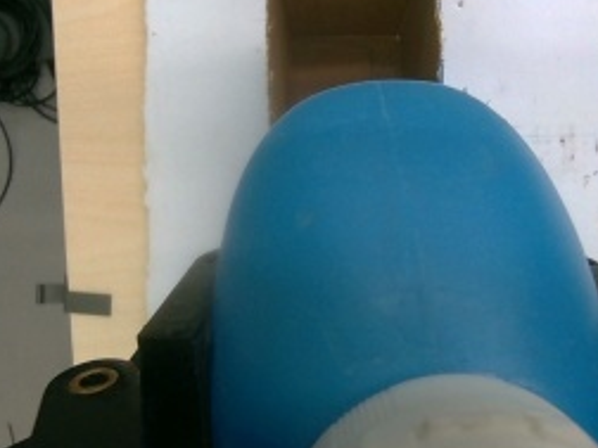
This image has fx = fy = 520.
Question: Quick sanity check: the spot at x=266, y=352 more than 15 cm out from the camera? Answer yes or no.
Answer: No

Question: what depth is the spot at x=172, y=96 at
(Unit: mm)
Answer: Around 482 mm

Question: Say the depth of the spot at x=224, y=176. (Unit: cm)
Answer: Around 48.1 cm

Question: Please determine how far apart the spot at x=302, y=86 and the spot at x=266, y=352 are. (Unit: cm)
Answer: Around 41.3 cm

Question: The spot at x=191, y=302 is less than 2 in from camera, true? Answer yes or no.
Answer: No

